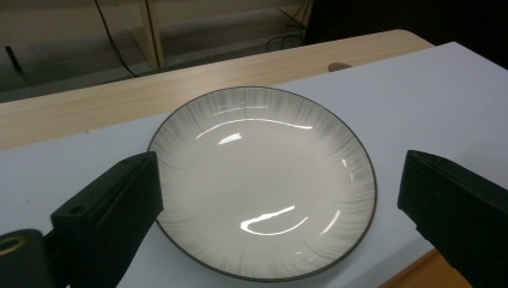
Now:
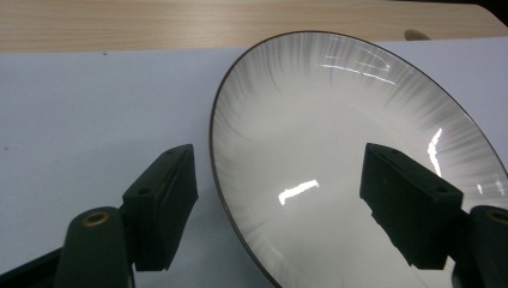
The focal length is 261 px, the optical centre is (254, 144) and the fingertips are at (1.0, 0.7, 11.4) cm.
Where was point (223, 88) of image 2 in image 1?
[154, 140]
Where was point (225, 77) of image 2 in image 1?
[156, 133]
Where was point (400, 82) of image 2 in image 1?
[297, 108]
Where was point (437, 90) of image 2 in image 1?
[322, 110]
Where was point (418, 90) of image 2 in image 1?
[310, 112]
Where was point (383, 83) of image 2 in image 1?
[286, 110]
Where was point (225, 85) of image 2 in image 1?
[156, 138]
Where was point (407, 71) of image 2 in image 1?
[299, 100]
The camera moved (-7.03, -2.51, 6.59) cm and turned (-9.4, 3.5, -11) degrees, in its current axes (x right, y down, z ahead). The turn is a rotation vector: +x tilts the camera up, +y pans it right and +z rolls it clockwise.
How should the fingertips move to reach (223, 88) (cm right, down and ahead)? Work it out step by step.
Match in image 1: (154, 140)
Lens distortion: small
Without the rotation = (154, 140) rotated by (9.4, -3.5, 11) degrees = (140, 75)
Shift in x = 140 - 223 = -83 px
Pixels from centre = 140 - 254 = -114 px
Depth = (focal length · move right - pixels from centre · move ahead) / shift = (261 · (-7.03) - (-114) · 6.59) / (-83) = (-1834.83 - (-751.26)) / (-83) = -1083.57 / (-83) = 13.1 cm
Right of the camera = (x - centre x) · depth / focal length = (223 - 254) · 13.1 / 261 = -1.6 cm
Down from the camera = (y - centre y) · depth / focal length = (88 - 144) · 13.1 / 261 = -2.8 cm
Offset = (right, down, depth) - fingertips = (-1.6, -2.8, 13.1) - (1.0, 0.7, 11.4) = (-2.6, -3.5, 1.7) cm
If I closed now, would that point be between the fingertips? no
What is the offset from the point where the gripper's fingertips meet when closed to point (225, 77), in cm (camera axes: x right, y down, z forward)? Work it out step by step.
Match in image 1: (156, 133)
Lens distortion: small
Without the rotation = (156, 133) rotated by (9.4, -3.5, 11) degrees = (143, 68)
Shift in x = 143 - 225 = -82 px
Pixels from centre = 143 - 254 = -111 px
Depth = (focal length · move right - pixels from centre · move ahead) / shift = (261 · (-7.03) - (-111) · 6.59) / (-82) = (-1834.83 - (-731.49)) / (-82) = -1103.34 / (-82) = 13.5 cm
Right of the camera = (x - centre x) · depth / focal length = (225 - 254) · 13.5 / 261 = -1.5 cm
Down from the camera = (y - centre y) · depth / focal length = (77 - 144) · 13.5 / 261 = -3.5 cm
Offset = (right, down, depth) - fingertips = (-1.5, -3.5, 13.5) - (1.0, 0.7, 11.4) = (-2.5, -4.2, 2.1) cm
If I closed now, would that point be between the fingertips? no
